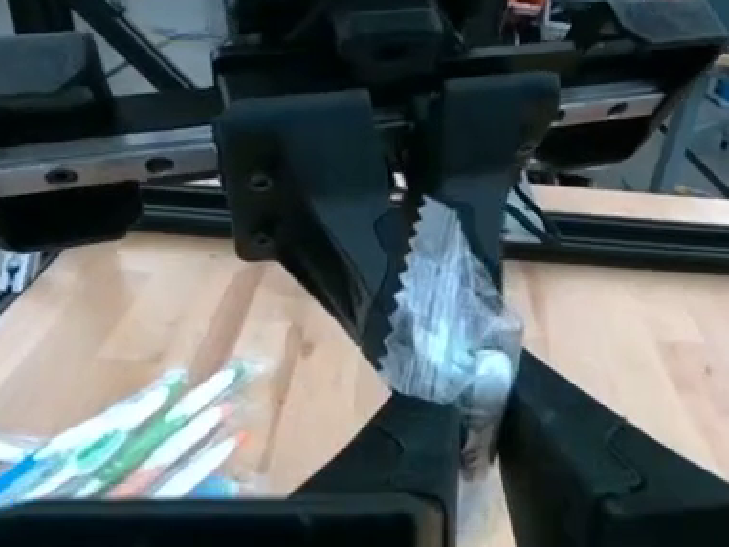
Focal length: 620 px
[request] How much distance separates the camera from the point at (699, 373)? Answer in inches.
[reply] 17.9 in.
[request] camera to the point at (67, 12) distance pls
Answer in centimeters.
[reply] 50.9 cm.
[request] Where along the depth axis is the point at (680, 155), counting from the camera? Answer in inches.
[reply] 93.8 in.
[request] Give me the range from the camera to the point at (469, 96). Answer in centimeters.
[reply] 13.3 cm.
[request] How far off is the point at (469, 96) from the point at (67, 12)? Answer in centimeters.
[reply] 48.8 cm.
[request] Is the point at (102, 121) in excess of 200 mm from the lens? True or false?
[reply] False.
